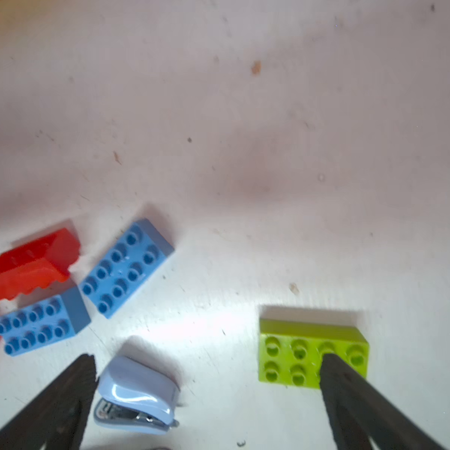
Query: Does nudging the lime green lego at [295, 344] toward the left edge of the picture mean closing in on the stud-up blue lego at [140, 250] sideways?
Result: Yes.
Query: Always grabbing the leftmost remaining item in view, which of the lime green lego at [295, 344] or the stud-up blue lego at [140, 250] gets picked second?
Result: The lime green lego.
